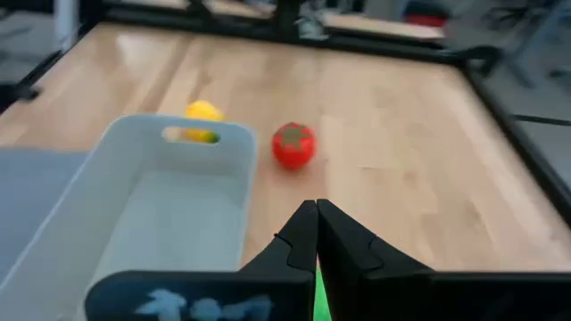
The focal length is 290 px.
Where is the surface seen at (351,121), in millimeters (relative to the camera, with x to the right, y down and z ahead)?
(97, -59, 429)

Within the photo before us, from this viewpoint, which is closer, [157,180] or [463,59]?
[157,180]

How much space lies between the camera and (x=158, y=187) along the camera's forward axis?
0.311 metres

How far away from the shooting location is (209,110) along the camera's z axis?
348mm

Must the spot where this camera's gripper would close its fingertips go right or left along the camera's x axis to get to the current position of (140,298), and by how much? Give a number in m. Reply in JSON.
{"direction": "left", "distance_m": 0.029}

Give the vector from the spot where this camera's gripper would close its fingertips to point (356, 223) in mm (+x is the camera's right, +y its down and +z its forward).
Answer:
(9, -1, -27)

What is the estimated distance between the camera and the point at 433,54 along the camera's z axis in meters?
0.577

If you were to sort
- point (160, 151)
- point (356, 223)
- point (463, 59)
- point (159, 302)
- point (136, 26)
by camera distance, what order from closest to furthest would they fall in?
point (159, 302) < point (356, 223) < point (160, 151) < point (136, 26) < point (463, 59)

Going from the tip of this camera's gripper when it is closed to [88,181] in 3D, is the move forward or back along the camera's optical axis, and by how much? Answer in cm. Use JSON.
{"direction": "forward", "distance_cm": 12.0}

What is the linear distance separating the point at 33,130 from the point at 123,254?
210mm

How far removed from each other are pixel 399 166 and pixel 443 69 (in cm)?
31.7

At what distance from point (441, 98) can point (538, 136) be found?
2039 mm

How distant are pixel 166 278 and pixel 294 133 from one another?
1.006ft

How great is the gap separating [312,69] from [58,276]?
1.466 feet

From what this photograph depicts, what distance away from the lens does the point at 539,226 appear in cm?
34.5

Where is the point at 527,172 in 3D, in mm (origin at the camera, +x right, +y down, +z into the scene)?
(343, 16, 406)

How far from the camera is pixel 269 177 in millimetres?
342

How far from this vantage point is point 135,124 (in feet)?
0.903

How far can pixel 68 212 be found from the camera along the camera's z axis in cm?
20.9

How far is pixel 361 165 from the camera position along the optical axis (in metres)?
0.374

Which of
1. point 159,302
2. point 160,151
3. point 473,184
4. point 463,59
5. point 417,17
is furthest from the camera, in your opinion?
point 417,17

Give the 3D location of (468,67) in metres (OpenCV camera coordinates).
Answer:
(0.360, -0.187, 0.565)

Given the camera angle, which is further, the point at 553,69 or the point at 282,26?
the point at 553,69

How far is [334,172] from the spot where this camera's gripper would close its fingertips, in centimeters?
25.6

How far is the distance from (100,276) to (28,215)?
3.57 inches

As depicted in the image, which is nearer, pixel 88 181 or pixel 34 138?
pixel 88 181

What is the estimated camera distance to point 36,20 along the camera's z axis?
0.514 meters
